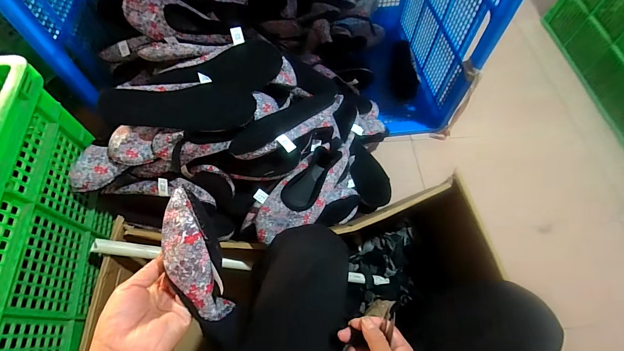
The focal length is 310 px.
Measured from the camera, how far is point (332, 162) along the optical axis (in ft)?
2.006

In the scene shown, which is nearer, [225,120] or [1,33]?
[225,120]

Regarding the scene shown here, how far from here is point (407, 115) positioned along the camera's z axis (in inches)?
44.05

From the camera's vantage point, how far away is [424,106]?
3.738 ft

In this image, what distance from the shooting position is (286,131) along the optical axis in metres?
0.580

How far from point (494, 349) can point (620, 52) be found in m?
1.301

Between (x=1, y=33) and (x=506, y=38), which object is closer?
(x=1, y=33)

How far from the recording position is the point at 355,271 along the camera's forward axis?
2.636 ft

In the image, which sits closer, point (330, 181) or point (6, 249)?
point (6, 249)

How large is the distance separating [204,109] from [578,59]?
5.337 feet

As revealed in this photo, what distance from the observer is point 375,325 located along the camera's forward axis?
1.304 ft

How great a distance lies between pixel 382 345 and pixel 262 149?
1.166 feet

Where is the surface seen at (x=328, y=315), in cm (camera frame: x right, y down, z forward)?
(2.3, 19.9, 43.9)

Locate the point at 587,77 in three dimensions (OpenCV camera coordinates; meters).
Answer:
(1.205, -0.429, 1.345)

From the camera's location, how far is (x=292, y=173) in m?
0.607

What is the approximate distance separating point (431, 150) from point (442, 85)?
0.224 metres

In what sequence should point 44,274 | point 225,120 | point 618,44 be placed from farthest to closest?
point 618,44 → point 225,120 → point 44,274

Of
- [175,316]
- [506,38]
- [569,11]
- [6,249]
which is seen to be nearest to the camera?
[175,316]

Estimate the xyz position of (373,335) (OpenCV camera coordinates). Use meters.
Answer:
(0.076, 0.199, 0.383)

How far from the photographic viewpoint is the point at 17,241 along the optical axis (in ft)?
1.469

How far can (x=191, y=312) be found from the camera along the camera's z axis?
0.336m

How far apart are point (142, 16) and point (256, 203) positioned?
1.587ft

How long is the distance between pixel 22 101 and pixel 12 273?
0.849 ft
